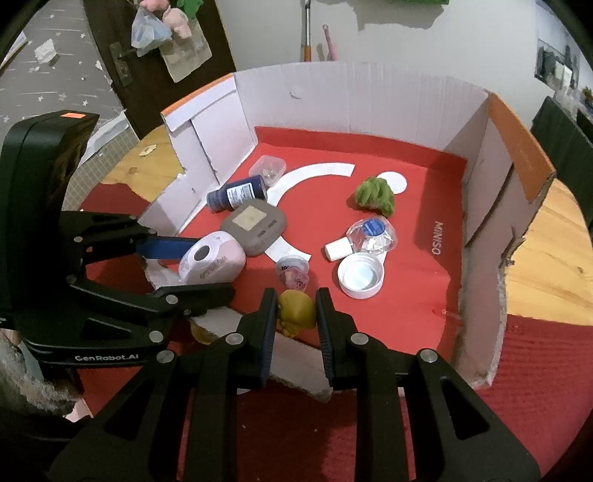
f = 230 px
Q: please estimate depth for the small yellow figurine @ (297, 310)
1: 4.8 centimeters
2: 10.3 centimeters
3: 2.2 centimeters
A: 2
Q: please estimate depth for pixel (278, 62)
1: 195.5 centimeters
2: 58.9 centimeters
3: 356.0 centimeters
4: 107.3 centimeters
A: 4
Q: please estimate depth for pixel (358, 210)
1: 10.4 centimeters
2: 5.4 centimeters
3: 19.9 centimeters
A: 3
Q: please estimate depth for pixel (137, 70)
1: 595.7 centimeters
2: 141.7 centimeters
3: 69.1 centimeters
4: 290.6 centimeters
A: 3
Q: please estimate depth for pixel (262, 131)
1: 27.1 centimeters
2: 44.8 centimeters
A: 1
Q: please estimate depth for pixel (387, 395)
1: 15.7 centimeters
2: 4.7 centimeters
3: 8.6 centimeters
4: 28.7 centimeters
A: 2
